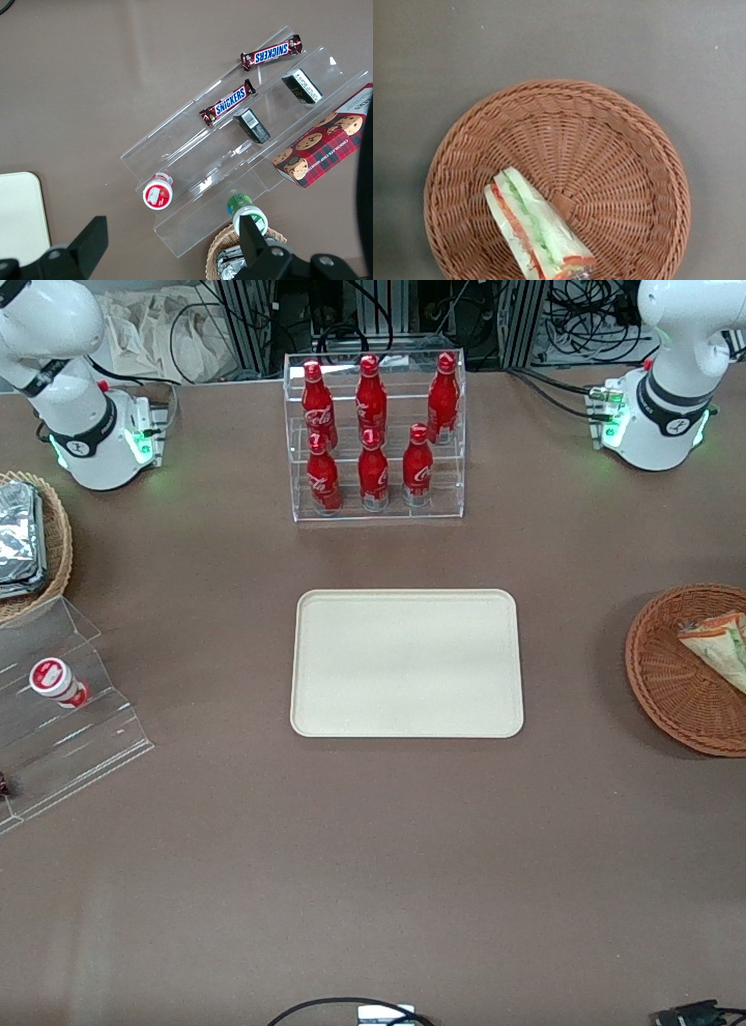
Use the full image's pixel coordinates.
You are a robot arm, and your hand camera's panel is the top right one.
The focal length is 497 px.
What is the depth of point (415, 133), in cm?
58.0
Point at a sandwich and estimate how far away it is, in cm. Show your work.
Position in the image: (537, 230)
Edges: (511, 253), (557, 214)
Size in pixels = √((557 − 511)² + (253 − 214)²) = 60 px
Actual size ≈ 6.5 cm
Distance = focal length × actual size ÷ size in pixels = 497 × 6.5 ÷ 60 = 53.8 cm
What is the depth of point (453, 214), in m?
0.567
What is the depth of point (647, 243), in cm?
58.3
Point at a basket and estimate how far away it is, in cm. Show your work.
Position in the image: (468, 245)
Edges: (424, 209), (690, 209)
Size in pixels = 690 − 424 = 266 px
Actual size ≈ 29.1 cm
Distance = focal length × actual size ÷ size in pixels = 497 × 29.1 ÷ 266 = 54.4 cm
